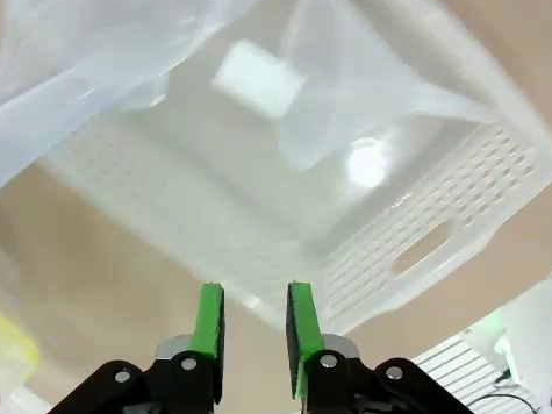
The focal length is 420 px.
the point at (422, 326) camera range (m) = 0.372
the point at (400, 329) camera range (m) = 0.378
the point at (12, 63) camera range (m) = 0.216
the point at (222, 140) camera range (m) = 0.299
